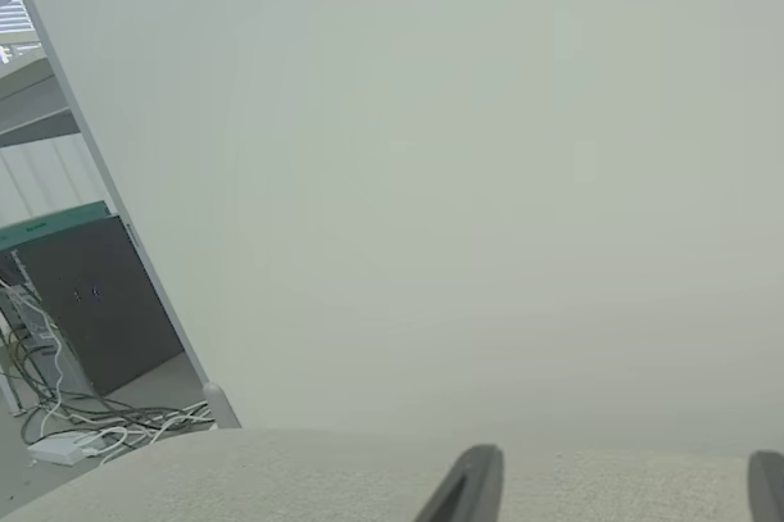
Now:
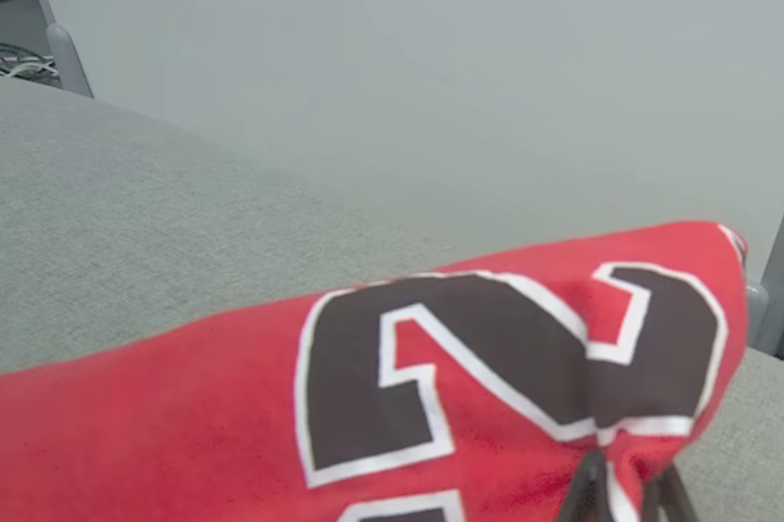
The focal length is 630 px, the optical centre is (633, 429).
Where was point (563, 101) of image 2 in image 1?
[618, 329]
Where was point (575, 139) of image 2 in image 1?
[634, 353]
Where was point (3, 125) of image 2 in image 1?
[248, 462]
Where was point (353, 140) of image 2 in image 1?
[459, 405]
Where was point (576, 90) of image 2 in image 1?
[626, 319]
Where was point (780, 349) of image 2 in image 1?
out of view
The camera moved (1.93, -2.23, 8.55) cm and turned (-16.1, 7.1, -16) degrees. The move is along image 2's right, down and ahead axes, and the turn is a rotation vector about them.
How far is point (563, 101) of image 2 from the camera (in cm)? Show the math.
Same point in image 1: (618, 329)
Lens distortion: small
With the camera's turn undone = (618, 329) rotated by (16.1, -7.1, 16) degrees = (592, 122)
Disparity in x = 592 − 563 = 29 px
Pixels from centre = 592 − 633 = -41 px
Depth = (focal length × move right − pixels from centre × move ahead) ÷ disparity = (630 × 1.93 − (-41) × 8.55) ÷ 29 = (1215.9 − (-350.55)) ÷ 29 = 1566.45 ÷ 29 = 54.0 cm
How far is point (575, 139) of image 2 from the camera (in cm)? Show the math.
Same point in image 1: (634, 353)
Lens distortion: small
With the camera's turn undone = (634, 353) rotated by (16.1, -7.1, 16) degrees = (602, 155)
Disparity in x = 602 − 575 = 27 px
Pixels from centre = 602 − 633 = -31 px
Depth = (focal length × move right − pixels from centre × move ahead) ÷ disparity = (630 × 1.93 − (-31) × 8.55) ÷ 27 = (1215.9 − (-265.05)) ÷ 27 = 1480.95 ÷ 27 = 54.9 cm
